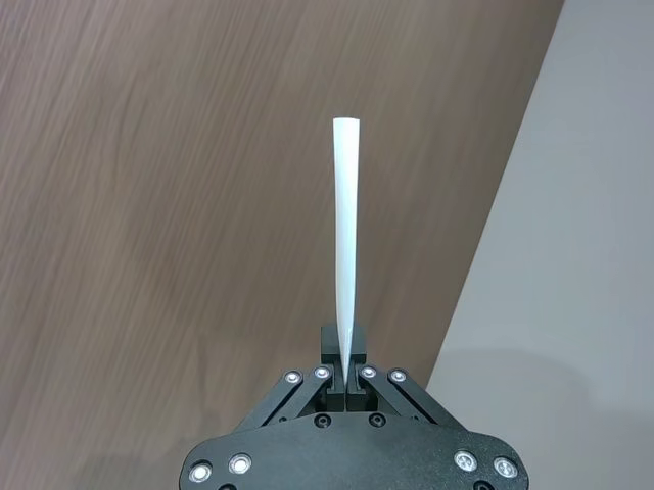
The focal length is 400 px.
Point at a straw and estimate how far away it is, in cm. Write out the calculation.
Position in the image: (347, 235)
Endpoints: (346, 117), (346, 382)
Size in the image = 382 − 117 = 265 px
True size ≈ 10.1 cm
Distance = focal length × true size ÷ size in the image = 400 × 10.1 ÷ 265 = 15.2 cm
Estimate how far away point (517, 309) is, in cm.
67.3
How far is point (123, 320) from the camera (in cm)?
30.0
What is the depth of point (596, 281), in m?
0.615
